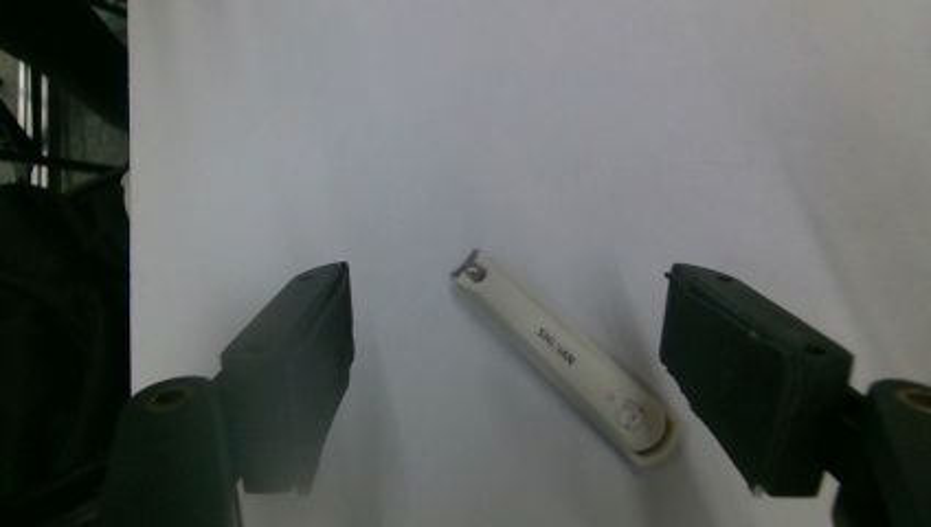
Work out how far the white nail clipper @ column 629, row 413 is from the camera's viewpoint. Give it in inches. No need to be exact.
5 inches.
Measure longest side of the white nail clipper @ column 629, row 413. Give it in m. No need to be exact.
0.07 meters.
